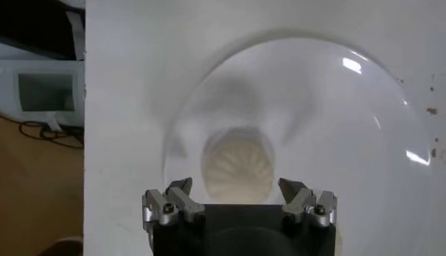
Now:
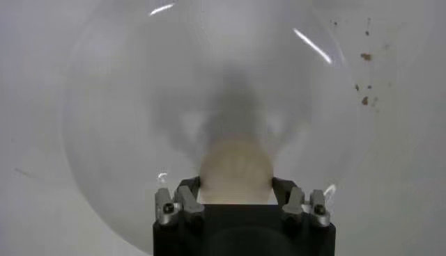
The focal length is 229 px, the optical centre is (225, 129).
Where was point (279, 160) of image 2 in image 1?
[353, 212]
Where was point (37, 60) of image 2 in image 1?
[138, 125]
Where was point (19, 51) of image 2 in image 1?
[123, 118]
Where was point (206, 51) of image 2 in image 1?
[286, 113]
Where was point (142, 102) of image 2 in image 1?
[229, 162]
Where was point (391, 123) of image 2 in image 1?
out of view
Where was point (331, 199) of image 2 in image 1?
[404, 249]
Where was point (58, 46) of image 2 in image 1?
[155, 113]
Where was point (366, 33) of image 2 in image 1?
[431, 88]
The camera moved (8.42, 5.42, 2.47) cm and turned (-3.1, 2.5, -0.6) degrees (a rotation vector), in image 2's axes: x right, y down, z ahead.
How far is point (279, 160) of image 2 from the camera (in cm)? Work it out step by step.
Same point in image 1: (353, 212)
Lens distortion: small
With the camera's turn undone = (353, 212) rotated by (3.1, -2.5, 0.6) degrees = (337, 198)
Parallax in x = 337 - 279 = 58 px
Pixels from centre = 337 - 225 = 112 px
Depth = (focal length * move right - pixels from centre * move ahead) / parallax = (229 * 8.42 - 112 * 2.47) / 58 = (1928.18 - 276.64) / 58 = 1651.54 / 58 = 28.5 cm
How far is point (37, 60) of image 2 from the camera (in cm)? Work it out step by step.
Same point in image 1: (138, 125)
Lens distortion: small
With the camera's turn undone = (138, 125) rotated by (3.1, -2.5, 0.6) degrees = (126, 111)
Parallax in x = 126 - 37 = 89 px
Pixels from centre = 126 - 225 = -99 px
Depth = (focal length * move right - pixels from centre * move ahead) / parallax = (229 * 8.42 - (-99) * 2.47) / 89 = (1928.18 - (-244.53)) / 89 = 2172.71 / 89 = 24.4 cm
